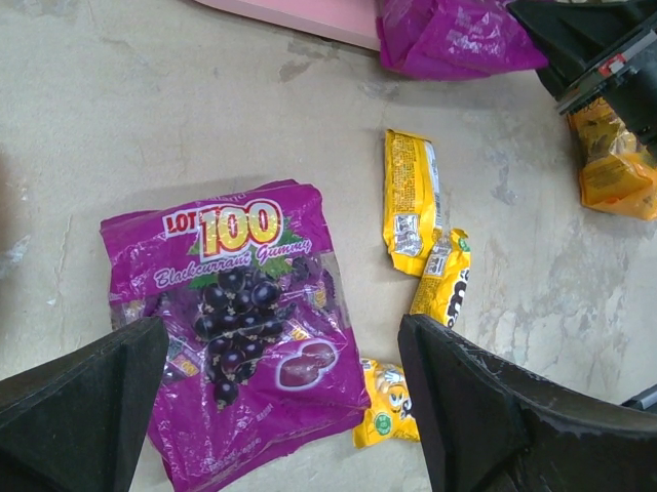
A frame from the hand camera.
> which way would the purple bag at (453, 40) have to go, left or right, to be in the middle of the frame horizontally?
Left
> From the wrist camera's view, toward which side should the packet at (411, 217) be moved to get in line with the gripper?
Left
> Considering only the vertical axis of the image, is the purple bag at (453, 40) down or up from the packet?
Up
